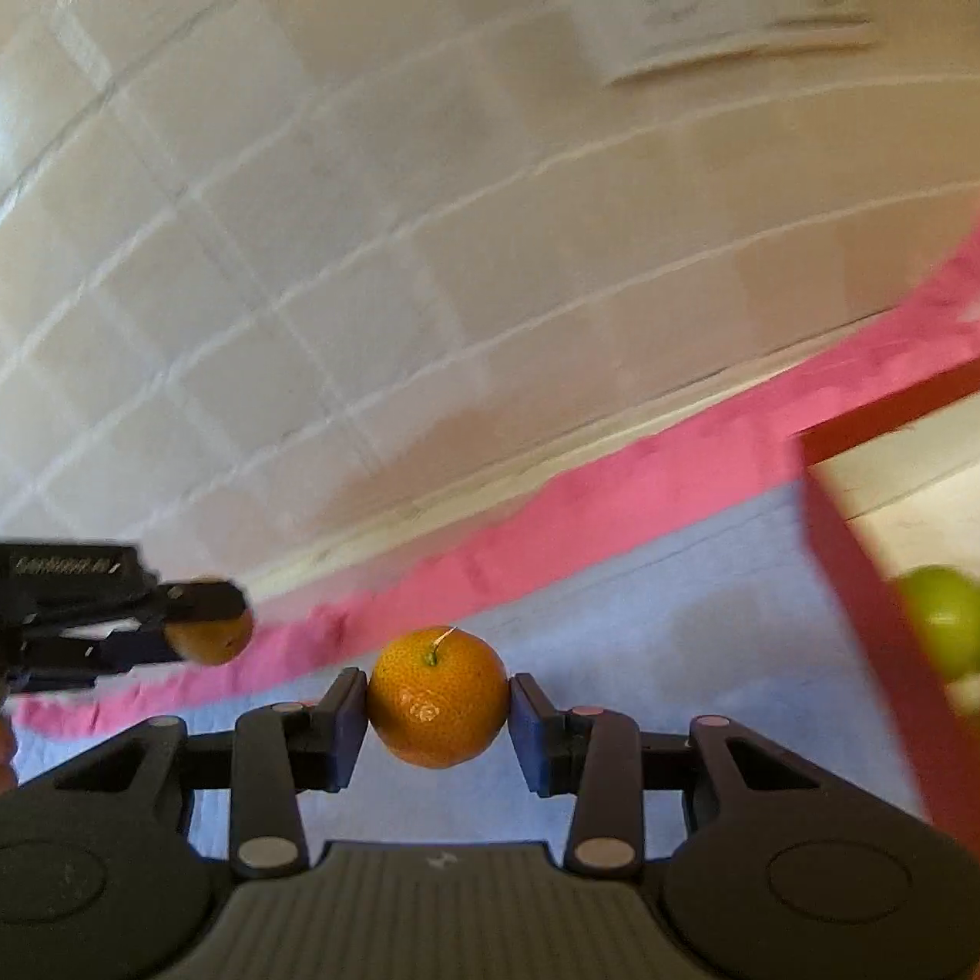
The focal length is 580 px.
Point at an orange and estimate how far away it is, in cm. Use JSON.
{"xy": [437, 698], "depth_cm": 12.0}
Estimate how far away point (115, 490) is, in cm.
32.8
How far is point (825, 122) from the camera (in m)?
0.187
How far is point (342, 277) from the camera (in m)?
0.254
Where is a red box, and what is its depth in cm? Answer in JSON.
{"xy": [900, 663], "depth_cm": 14.8}
